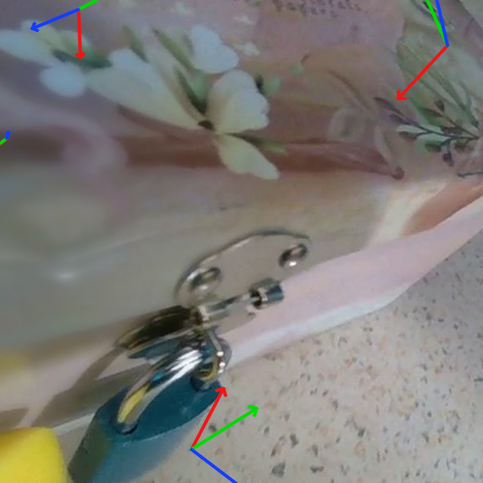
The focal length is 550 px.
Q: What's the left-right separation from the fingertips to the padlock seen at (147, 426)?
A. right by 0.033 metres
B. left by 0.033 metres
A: B
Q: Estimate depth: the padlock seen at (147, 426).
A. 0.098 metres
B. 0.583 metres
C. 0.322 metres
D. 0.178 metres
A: A
